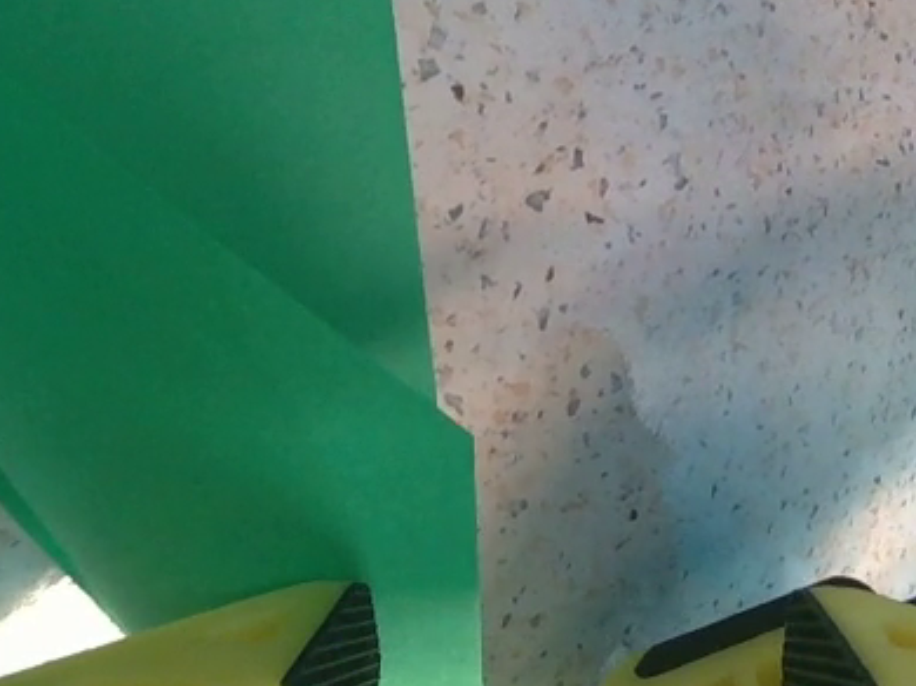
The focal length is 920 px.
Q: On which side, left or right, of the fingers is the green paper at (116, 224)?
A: left
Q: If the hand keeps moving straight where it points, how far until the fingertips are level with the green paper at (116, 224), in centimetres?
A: 1.3 cm
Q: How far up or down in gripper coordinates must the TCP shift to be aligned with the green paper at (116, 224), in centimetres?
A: up: 3.9 cm
